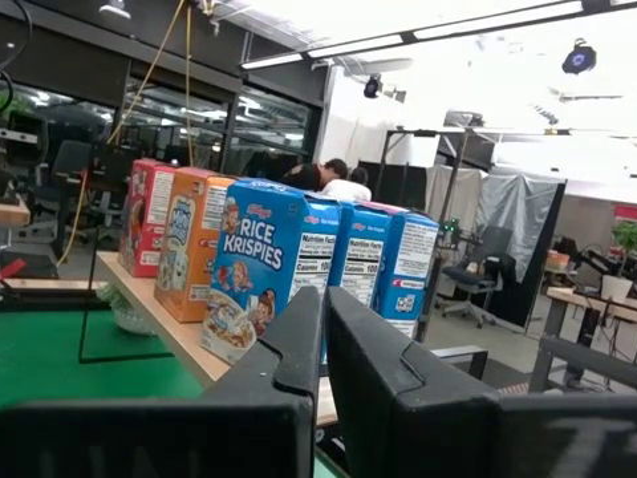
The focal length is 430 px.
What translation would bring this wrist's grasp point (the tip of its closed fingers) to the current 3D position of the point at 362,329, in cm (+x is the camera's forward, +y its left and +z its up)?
(-2.8, -0.5, 0.1)

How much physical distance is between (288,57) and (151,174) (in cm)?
439.1

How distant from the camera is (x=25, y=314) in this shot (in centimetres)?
60.1

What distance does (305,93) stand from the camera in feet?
15.140

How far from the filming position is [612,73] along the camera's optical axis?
12.373 ft

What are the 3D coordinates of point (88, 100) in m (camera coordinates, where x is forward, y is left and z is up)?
(3.403, 1.895, 1.142)

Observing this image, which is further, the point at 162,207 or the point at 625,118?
the point at 625,118

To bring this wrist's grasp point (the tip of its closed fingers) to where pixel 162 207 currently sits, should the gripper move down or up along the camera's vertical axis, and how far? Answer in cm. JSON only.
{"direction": "up", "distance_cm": 5.1}

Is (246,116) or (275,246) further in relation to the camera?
(246,116)

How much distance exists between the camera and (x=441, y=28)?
3.507 metres

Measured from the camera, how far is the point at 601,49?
141.92 inches

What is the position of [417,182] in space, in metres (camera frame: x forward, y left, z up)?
(4.211, -0.940, 0.543)

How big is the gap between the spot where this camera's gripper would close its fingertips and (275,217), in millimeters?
167

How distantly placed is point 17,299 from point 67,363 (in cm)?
20.1

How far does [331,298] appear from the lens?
97mm

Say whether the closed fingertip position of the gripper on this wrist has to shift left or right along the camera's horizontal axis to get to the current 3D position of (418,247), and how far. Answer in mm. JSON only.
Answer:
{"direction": "right", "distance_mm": 69}

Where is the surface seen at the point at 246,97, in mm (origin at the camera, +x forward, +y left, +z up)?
(4358, 744, 1445)

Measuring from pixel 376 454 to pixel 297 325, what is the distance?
0.083 ft

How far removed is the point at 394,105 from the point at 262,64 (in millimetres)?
1492

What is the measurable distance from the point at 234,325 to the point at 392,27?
4028mm

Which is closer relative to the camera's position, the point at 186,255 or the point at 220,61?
the point at 186,255

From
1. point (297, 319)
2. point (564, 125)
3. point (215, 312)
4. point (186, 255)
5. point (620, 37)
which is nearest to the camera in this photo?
point (297, 319)

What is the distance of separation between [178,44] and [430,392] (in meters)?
4.402

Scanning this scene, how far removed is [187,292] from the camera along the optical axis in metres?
0.344

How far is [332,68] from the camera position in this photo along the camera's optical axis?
4.594 metres

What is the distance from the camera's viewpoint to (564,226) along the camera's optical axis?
14.045ft

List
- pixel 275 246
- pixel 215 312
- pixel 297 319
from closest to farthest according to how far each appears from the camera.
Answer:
pixel 297 319, pixel 275 246, pixel 215 312
